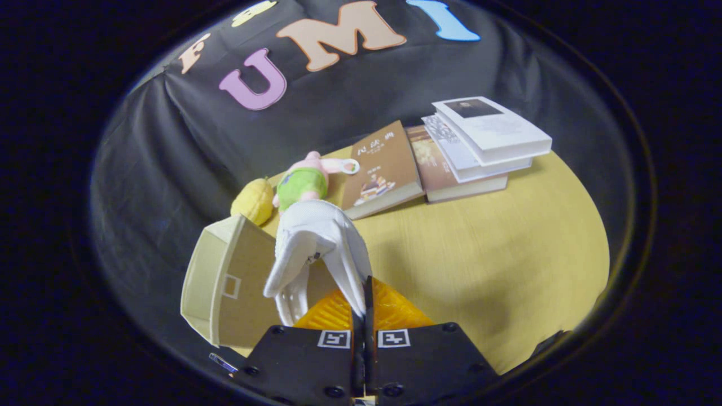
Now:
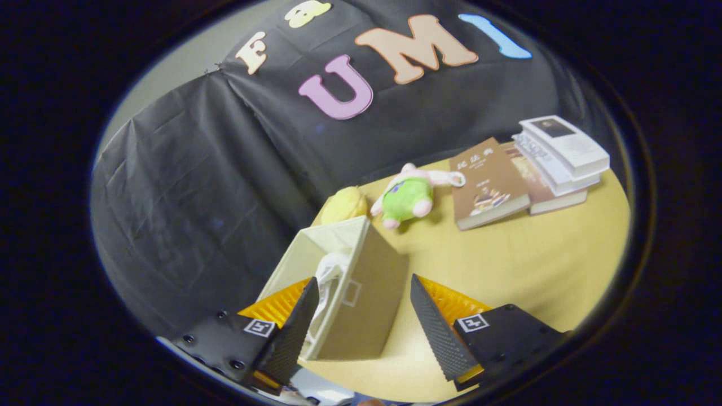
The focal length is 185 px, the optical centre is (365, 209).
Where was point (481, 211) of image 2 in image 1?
[365, 201]
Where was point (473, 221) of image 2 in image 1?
[360, 211]
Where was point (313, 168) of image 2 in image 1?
[232, 160]
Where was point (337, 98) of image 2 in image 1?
[253, 91]
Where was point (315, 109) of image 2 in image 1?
[233, 102]
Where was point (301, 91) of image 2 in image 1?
[221, 86]
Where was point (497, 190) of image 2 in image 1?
[384, 178]
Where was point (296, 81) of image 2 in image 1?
[218, 77]
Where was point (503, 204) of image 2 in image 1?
[389, 192]
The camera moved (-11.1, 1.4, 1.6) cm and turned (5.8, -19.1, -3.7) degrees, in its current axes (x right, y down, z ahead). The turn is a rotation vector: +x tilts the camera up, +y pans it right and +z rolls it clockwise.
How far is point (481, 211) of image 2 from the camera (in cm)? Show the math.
In image 1: (365, 201)
Lens distortion: too large to triangulate
Estimated depth ≈ 30.2 cm
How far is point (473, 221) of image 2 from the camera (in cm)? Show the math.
In image 1: (360, 211)
Lens distortion: too large to triangulate
Estimated depth ≈ 32.6 cm
